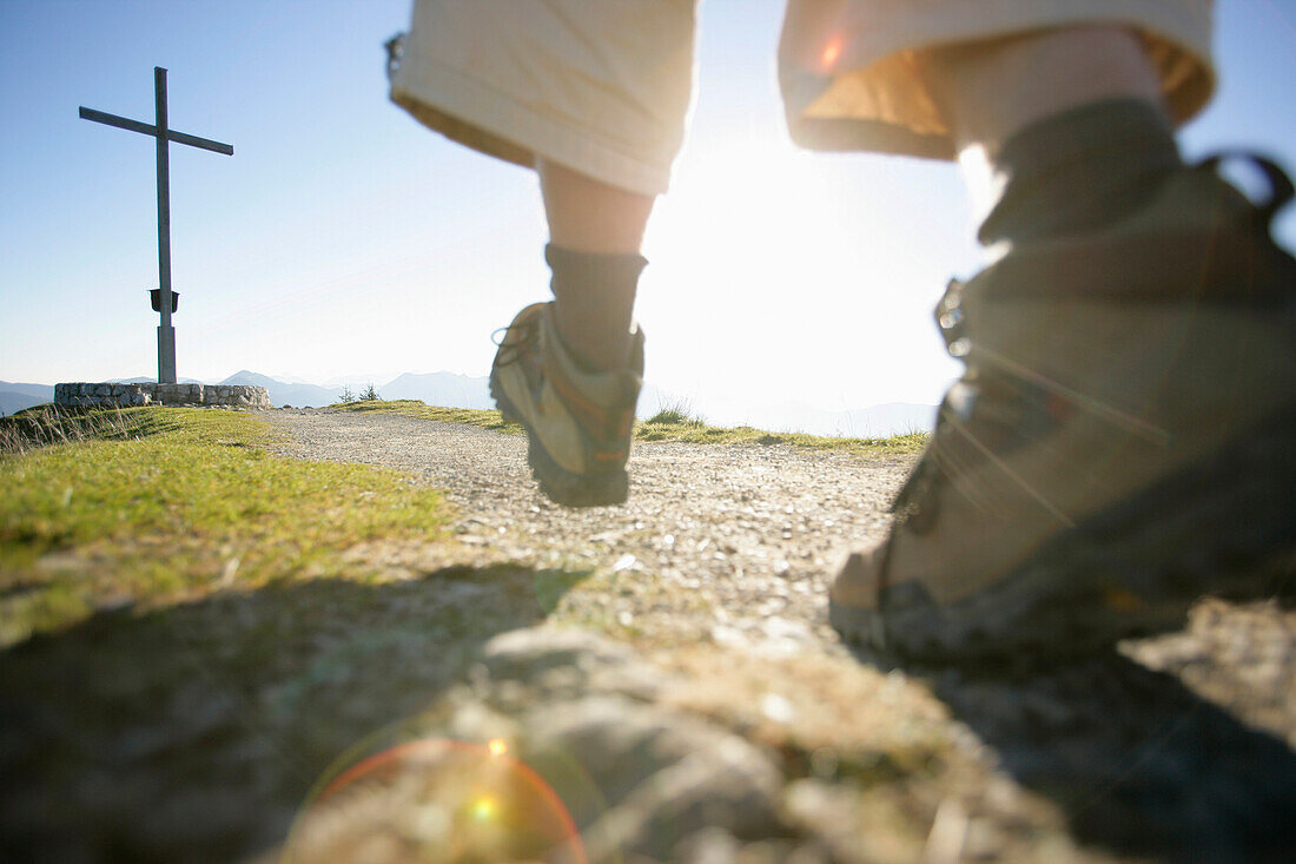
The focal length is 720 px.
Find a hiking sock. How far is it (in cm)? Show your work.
Pixel: (1078, 169)
Edge pixels: (977, 233), (1169, 125)
Span in the image = sqrt((1169 - 977)^2 + (233 - 125)^2) = 220 px
Real span ≈ 11.0 cm
Distance from the camera = focal length * real span / span in the image = 720 * 11.0 / 220 = 36.0 cm
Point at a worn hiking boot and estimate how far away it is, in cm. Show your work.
Pixel: (568, 411)
Edge pixels: (518, 312), (614, 502)
Span in the image = sqrt((614 - 518)^2 + (502 - 312)^2) = 213 px
Real span ≈ 17.3 cm
Distance from the camera = focal length * real span / span in the image = 720 * 17.3 / 213 = 58.5 cm
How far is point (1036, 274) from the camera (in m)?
0.357
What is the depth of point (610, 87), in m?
0.511
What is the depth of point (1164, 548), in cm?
32.8
